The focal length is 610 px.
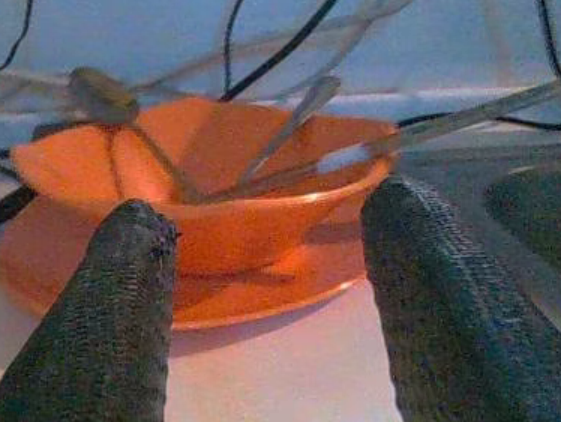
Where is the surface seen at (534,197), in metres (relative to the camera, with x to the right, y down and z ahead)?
(0.199, -0.011, 0.499)

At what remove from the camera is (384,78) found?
54.8 cm

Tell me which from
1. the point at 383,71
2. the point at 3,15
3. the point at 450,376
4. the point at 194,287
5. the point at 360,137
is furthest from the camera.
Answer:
the point at 383,71

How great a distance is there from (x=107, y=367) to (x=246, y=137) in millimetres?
338

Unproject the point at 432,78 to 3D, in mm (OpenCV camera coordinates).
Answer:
(135, -118, 557)

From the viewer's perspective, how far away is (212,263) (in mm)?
294

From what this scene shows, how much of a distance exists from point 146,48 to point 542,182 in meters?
0.33

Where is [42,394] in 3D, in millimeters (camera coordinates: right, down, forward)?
(-24, 19, 61)

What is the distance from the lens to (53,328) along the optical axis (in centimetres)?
6.9

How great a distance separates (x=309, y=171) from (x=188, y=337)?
10.1cm

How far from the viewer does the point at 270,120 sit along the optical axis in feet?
1.30

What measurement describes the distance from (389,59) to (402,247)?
18.87 inches

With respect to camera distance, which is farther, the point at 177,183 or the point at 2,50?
the point at 2,50

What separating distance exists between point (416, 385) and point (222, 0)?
452mm

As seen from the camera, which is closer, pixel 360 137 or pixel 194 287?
pixel 194 287

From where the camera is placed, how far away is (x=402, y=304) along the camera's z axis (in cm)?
8.6

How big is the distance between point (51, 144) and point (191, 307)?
0.13 meters

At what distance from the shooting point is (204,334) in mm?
272

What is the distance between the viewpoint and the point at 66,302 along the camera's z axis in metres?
0.07

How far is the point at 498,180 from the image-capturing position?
47.5 centimetres

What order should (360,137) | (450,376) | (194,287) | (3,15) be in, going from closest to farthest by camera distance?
1. (450,376)
2. (194,287)
3. (360,137)
4. (3,15)

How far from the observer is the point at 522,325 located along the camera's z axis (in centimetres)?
6.9

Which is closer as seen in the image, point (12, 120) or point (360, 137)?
point (360, 137)
